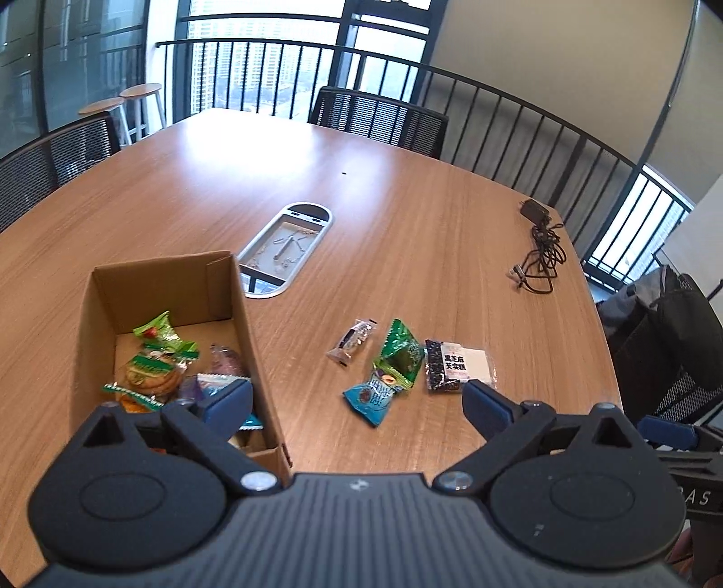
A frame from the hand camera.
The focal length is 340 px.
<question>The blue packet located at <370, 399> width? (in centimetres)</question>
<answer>3.9</answer>
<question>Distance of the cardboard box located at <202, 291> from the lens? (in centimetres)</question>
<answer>32.4</answer>
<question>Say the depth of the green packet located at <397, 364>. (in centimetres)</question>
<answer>35.5</answer>
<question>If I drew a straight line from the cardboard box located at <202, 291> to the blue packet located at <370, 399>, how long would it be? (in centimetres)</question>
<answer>20.4</answer>
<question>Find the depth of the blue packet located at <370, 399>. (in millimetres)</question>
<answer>328</answer>
